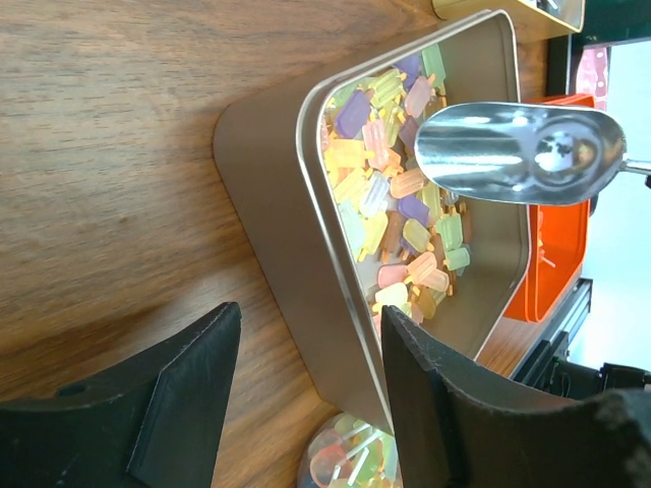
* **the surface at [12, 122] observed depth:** 11.7 cm
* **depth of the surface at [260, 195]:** 15.6 cm
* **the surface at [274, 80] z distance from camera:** 18.3 cm
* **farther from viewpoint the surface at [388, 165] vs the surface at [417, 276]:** the surface at [417, 276]
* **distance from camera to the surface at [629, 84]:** 66.1 cm
